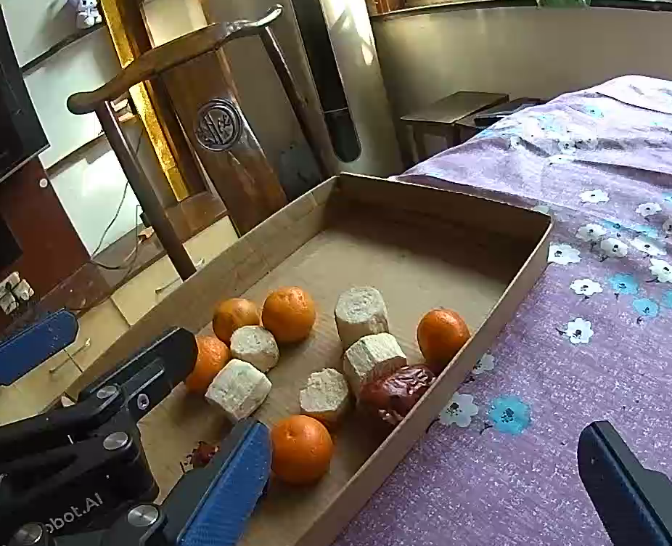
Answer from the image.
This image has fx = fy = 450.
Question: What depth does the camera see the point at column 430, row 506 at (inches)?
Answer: The depth is 7.2 inches.

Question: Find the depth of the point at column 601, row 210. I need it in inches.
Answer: About 12.8 inches from the camera.

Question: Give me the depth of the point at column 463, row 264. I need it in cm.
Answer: That's 31.3 centimetres.

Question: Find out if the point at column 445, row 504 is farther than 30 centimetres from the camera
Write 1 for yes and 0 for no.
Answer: 0

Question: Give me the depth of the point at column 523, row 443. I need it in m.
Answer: About 0.194 metres.

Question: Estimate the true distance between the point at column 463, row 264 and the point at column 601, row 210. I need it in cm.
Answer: It comes to 13.9 centimetres.

